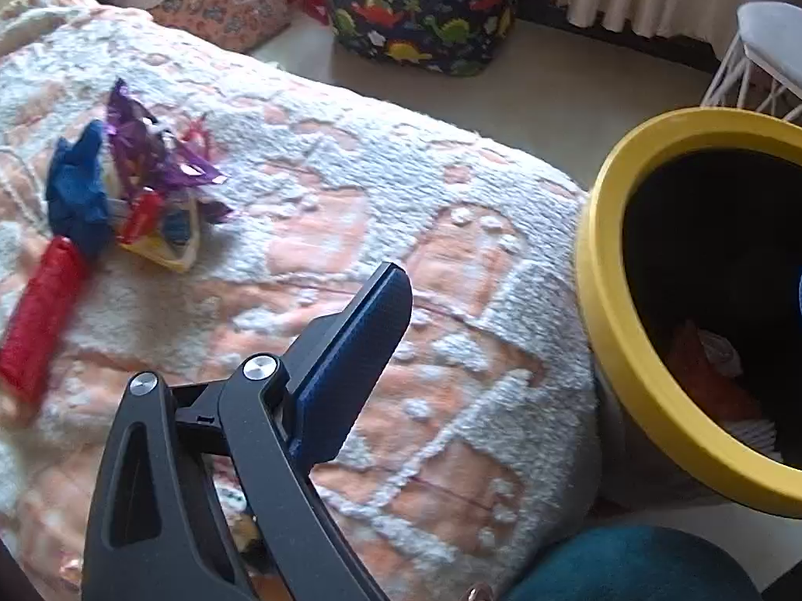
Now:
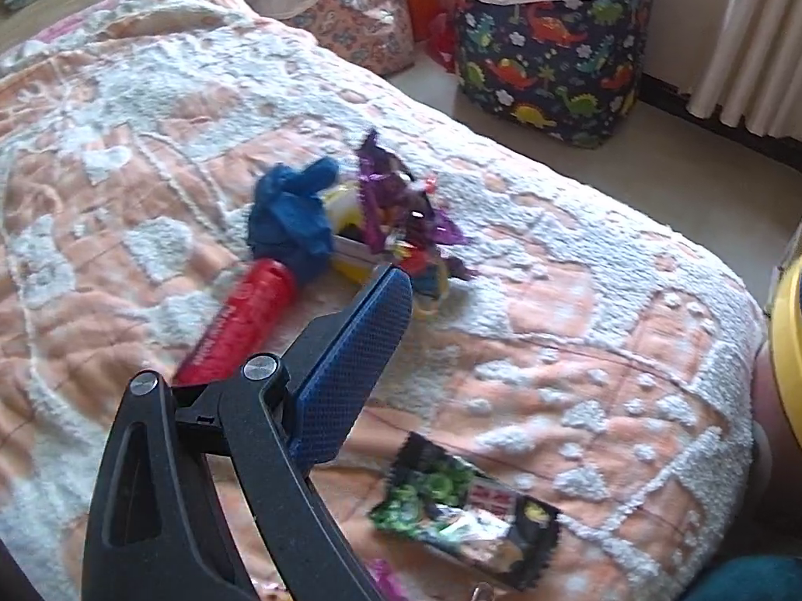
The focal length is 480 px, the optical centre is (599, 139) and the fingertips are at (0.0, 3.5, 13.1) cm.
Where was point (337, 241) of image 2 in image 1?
[112, 205]
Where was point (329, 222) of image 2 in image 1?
[104, 186]
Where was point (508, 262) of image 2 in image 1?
[279, 198]
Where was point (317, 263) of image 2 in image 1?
[97, 231]
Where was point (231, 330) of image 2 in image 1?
[26, 310]
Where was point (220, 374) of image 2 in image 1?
[20, 355]
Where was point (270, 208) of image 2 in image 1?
[54, 184]
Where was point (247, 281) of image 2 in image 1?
[42, 261]
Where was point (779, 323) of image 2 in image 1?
[583, 229]
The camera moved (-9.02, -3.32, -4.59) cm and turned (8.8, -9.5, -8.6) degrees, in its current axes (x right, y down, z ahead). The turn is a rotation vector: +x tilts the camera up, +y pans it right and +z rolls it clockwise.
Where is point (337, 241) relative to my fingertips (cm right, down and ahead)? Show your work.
Match in image 1: (112, 205)
Lens distortion: too large to triangulate
Depth by eye ≈ 23.6 cm
Right of the camera ≈ -14.7 cm
Down from the camera ≈ 5.7 cm
Offset = (right, down, depth) − fingertips = (-14.7, 5.7, 23.6) − (0.0, 3.5, 13.1) = (-14.7, 2.2, 10.5) cm
If I closed now, would that point be between the fingertips? no
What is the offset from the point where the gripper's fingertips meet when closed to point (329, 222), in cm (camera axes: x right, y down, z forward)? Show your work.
Match in image 1: (104, 186)
Lens distortion: too large to triangulate
Depth by eye ≈ 23.4 cm
Right of the camera ≈ -15.0 cm
Down from the camera ≈ 4.6 cm
Offset = (right, down, depth) − fingertips = (-15.0, 4.6, 23.4) − (0.0, 3.5, 13.1) = (-15.0, 1.1, 10.3) cm
If I closed now, would that point be between the fingertips? no
